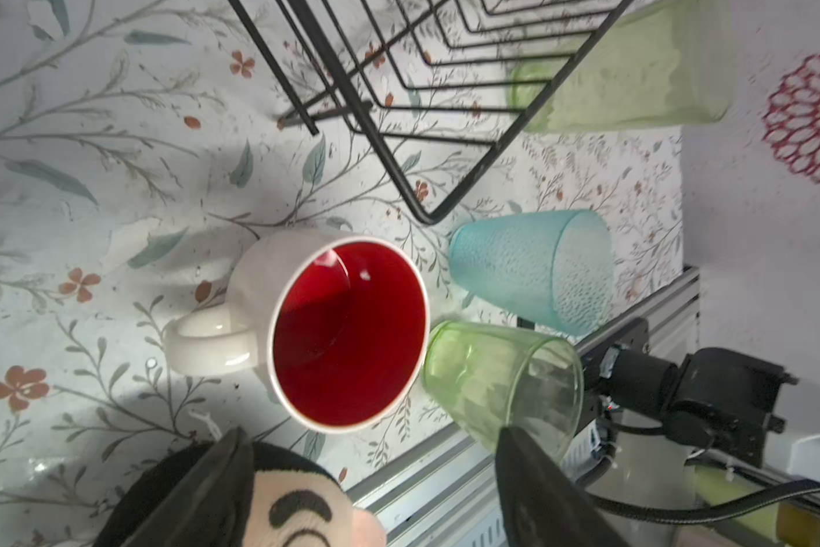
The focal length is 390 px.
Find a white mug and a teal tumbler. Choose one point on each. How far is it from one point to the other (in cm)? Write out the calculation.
White mug: at (321, 318), depth ≈ 24.6 cm
Teal tumbler: at (534, 263), depth ≈ 23.9 cm
Offset across the image ≈ 13.6 cm
Depth offset = 24.6 − 23.9 = 0.7 cm
Straight-line distance = √(offset across the image² + depth offset²) = √(13.6² + 0.7²) = 13.6 cm
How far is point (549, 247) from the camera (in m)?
0.233
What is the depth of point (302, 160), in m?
0.243
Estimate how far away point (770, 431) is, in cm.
32.2
